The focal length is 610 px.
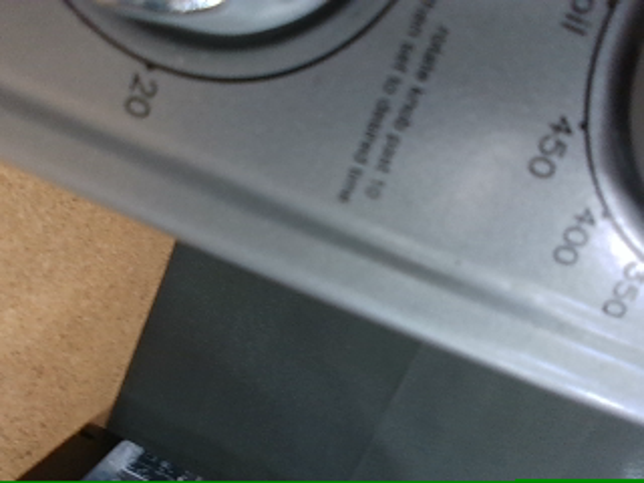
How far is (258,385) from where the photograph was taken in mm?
467

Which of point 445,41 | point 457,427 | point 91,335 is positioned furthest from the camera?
point 457,427

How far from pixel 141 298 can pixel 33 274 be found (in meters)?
0.155

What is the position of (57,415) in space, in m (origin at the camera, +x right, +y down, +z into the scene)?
(-0.173, 0.112, 0.392)

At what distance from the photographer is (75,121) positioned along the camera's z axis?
0.065m

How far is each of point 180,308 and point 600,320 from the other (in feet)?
1.407

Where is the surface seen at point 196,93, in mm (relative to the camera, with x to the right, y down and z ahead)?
(-14, -15, 63)

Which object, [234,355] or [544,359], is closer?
[544,359]

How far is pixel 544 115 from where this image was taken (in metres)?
0.061

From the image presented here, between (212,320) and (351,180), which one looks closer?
(351,180)

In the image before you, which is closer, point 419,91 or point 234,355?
point 419,91

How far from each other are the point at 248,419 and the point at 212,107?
1.449 feet

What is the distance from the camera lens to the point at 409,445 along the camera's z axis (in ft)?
1.465

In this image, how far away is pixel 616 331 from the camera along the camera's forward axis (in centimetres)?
6.7

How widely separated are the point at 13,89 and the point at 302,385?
0.412 m

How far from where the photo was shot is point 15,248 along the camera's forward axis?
0.868 ft

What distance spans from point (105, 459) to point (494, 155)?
0.439m

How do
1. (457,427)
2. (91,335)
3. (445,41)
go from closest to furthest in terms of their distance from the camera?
(445,41) < (91,335) < (457,427)

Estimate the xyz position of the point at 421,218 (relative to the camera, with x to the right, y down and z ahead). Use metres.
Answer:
(0.009, -0.002, 0.065)

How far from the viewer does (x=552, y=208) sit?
6.4cm

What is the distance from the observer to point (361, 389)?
1.466 ft

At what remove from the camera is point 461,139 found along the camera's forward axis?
62mm

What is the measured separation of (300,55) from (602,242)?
0.036 m
